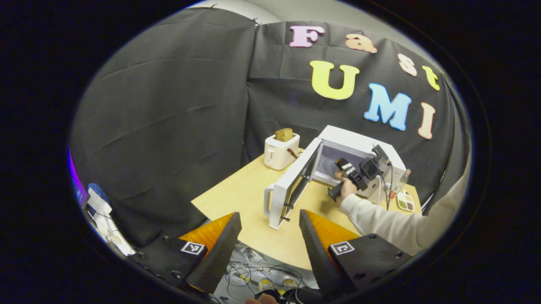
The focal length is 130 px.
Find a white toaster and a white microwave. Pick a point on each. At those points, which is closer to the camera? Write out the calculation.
White toaster: pixel (280, 150), depth ≈ 67.3 cm
White microwave: pixel (359, 145), depth ≈ 51.7 cm
Depths: 51.7 < 67.3
Answer: white microwave
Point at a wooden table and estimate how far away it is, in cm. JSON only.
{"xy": [249, 202], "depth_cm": 52.1}
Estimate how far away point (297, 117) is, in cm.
96.3
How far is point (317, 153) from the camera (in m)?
0.556
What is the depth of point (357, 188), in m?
0.332
